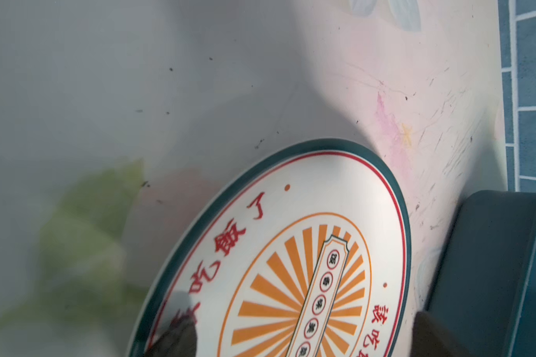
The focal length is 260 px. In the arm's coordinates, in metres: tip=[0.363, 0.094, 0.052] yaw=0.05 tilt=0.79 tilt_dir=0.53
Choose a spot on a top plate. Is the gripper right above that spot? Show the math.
Top plate: pixel (286, 271)
Spot straight below the gripper: (250, 285)
Error right in the picture ≈ 0.021 m
Error up in the picture ≈ -0.001 m
Picture right, in the arm's axes = (cos(yaw), sin(yaw)) = (cos(0.05), sin(0.05)) = (0.999, 0.050)
Picture up, in the arm's axes = (-sin(yaw), cos(yaw)) = (-0.050, 0.999)
Move = error right * picture right + error up * picture up = 0.021 * (0.999, 0.050) + (-0.001) * (-0.050, 0.999) = (0.021, 0.000) m
Goal = tip + move = (0.363, 0.094) + (0.021, 0.000) = (0.384, 0.094) m
Distance to move = sqrt(0.021^2 + 0.000^2) = 0.021 m
Lined up (within 0.02 m)? 0.021 >= 0.02, so no
